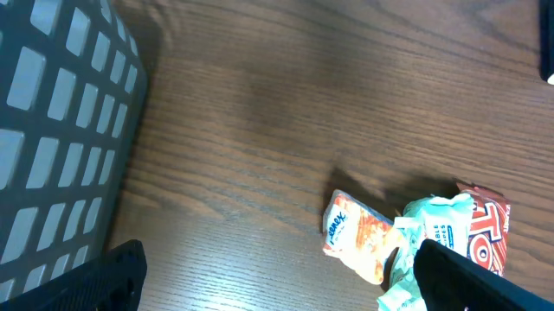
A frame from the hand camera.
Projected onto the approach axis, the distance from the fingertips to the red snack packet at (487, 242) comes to 112mm.
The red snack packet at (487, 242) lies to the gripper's right.
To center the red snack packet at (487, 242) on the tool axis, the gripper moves 179mm right and 100mm down.
